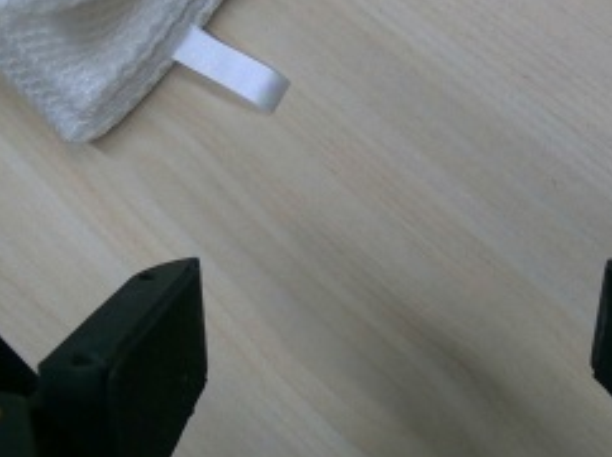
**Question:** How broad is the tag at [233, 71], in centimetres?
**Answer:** 1.1 centimetres.

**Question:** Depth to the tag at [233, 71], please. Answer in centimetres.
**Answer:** 15.1 centimetres.

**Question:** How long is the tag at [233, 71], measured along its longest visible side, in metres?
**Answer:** 0.032 metres.

